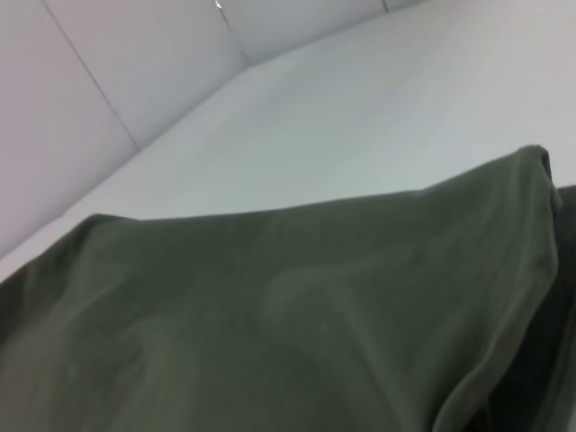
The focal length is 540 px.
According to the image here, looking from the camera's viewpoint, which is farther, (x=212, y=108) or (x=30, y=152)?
(x=212, y=108)

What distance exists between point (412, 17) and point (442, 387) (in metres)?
0.818

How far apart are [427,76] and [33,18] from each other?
686mm

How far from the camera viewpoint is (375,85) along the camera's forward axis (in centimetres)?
70.5

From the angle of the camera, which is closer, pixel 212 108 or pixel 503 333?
pixel 503 333

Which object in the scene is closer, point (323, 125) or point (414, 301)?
point (414, 301)

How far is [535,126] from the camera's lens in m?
0.416

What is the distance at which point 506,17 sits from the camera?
68.8cm

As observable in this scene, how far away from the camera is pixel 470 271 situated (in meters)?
0.282

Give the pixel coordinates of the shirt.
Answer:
(271, 307)

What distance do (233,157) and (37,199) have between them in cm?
40.1

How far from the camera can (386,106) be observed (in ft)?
2.028

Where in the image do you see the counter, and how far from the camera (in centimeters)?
[360,108], 65.6 centimeters

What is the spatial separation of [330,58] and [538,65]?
0.497 metres

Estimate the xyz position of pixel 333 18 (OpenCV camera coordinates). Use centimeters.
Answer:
(8.1, -40.3, 110.6)

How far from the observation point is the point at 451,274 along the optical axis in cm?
28.6

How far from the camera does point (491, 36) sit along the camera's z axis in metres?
0.651

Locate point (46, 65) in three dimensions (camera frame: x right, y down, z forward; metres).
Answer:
(-0.423, -0.263, 0.945)

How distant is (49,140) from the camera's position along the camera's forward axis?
3.104 ft
